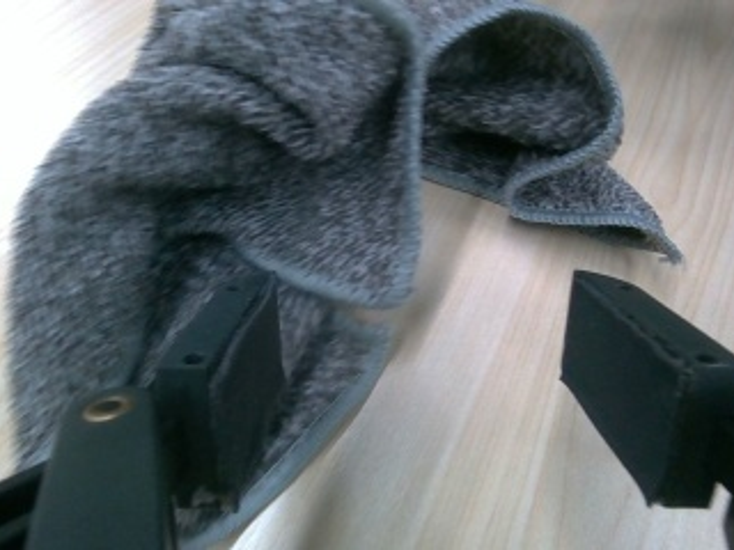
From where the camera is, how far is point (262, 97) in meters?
0.113

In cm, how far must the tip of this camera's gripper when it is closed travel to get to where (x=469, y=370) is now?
4.3

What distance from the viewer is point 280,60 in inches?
4.35

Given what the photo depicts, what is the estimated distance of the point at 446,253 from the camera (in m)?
0.168

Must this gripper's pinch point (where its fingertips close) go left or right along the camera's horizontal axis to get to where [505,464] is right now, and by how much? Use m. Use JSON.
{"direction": "right", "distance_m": 0.026}

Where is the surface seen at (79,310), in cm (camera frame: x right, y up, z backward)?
(-6.6, -0.8, -11.5)

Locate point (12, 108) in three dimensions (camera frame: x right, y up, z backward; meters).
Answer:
(-0.142, 0.067, -0.200)

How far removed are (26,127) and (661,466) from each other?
23.1 centimetres

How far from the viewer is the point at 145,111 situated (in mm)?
112

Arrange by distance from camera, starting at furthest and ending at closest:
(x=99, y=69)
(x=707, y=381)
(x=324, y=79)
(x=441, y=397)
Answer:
(x=99, y=69), (x=441, y=397), (x=324, y=79), (x=707, y=381)

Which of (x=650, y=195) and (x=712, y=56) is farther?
(x=712, y=56)

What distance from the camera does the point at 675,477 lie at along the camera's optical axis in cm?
7.0

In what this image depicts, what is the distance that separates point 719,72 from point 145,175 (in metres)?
0.252

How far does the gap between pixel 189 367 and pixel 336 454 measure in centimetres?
7.6

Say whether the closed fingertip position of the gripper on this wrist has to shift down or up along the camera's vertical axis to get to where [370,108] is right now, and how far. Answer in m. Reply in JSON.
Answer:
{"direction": "up", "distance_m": 0.050}

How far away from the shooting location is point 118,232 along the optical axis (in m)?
0.120

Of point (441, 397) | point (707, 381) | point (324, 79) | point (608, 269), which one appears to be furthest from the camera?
point (608, 269)

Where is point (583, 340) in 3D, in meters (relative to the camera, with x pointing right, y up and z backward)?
(0.040, -0.012, -0.091)

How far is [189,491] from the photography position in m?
0.070

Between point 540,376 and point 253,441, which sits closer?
point 253,441

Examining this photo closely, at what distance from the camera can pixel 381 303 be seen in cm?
13.2

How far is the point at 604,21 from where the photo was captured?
24.6 cm

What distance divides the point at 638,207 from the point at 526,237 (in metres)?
0.036

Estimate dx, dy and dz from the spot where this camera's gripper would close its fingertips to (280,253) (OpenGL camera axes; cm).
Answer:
(-3.5, 1.4, -2.6)

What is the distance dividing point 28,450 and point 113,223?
52 millimetres

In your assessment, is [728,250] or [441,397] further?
[728,250]

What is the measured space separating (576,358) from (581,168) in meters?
0.093
